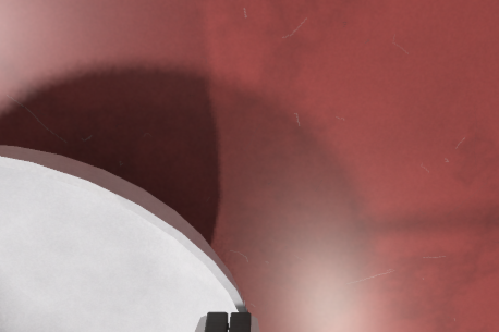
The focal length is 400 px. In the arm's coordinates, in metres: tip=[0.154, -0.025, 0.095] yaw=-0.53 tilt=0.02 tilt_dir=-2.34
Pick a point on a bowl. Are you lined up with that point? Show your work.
Bowl: pixel (56, 298)
Spot straight below the gripper: (232, 294)
Gap right in the picture ≈ -0.085 m
Gap up in the picture ≈ -0.039 m
Picture right, in the arm's axes = (cos(yaw), sin(yaw)) = (cos(-0.53), sin(-0.53)) = (0.863, -0.506)
Picture up, in the arm's axes = (-sin(yaw), cos(yaw)) = (0.506, 0.863)
Move = gap right * picture right + gap up * picture up = -0.085 * (0.863, -0.506) + (-0.039) * (0.506, 0.863) = (-0.093, 0.009) m
Goal = tip + move = (0.154, -0.025) + (-0.093, 0.009) = (0.061, -0.016) m
Distance to move = sqrt((-0.093)^2 + 0.009^2) = 0.093 m
Lined up (within 0.02 m)? 0.093 >= 0.02, so no
